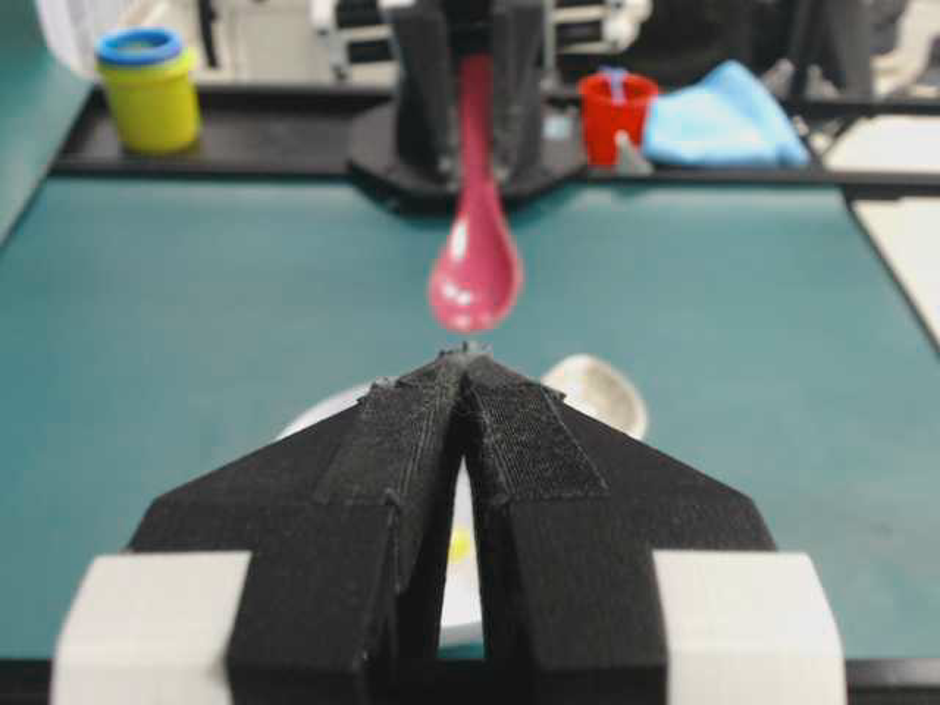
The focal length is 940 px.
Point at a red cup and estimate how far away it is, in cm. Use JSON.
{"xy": [613, 113], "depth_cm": 79.7}
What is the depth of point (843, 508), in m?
0.487
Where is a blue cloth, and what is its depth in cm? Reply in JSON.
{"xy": [729, 116], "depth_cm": 84.7}
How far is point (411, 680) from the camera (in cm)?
6.7
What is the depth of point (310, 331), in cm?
60.4
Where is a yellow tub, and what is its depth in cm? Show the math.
Location: (147, 88)
Edges: (141, 28), (155, 154)
Size in pixels = √((155 - 141)² + (154 - 28)²) = 127 px
True size ≈ 10.8 cm
Depth = focal length · true size / size in pixels = 940 · 10.8 / 127 = 79.9 cm
